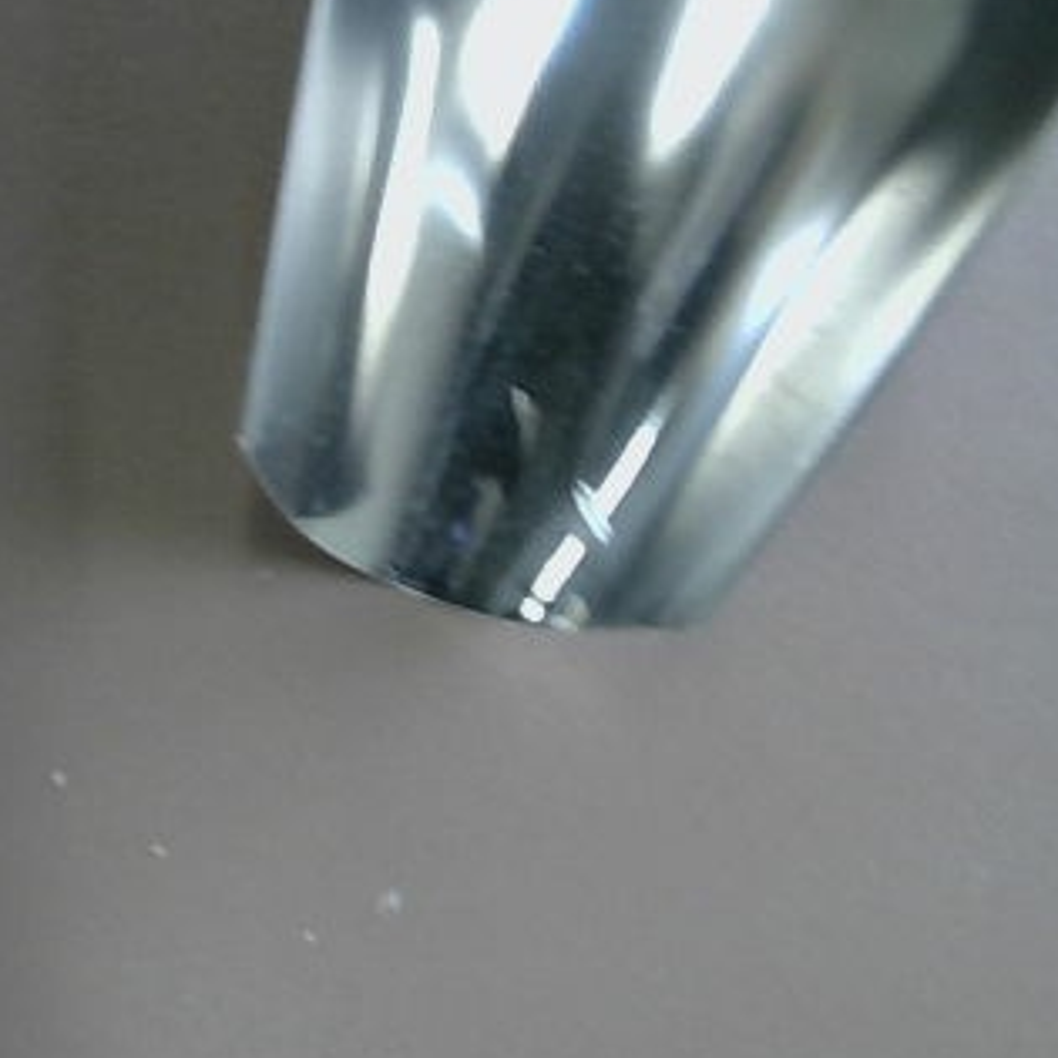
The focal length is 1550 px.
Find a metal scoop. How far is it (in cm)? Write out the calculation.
Location: (713, 5)
Edge pixels: (305, 74), (1000, 194)
Apparent size = sqrt((1000 - 305)^2 + (194 - 74)^2) = 705 px
True size: about 9.1 cm
Depth = focal length * true size / apparent size = 1550 * 9.1 / 705 = 20.0 cm
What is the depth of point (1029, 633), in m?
0.241
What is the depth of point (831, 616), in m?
0.239
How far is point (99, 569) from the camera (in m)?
0.232
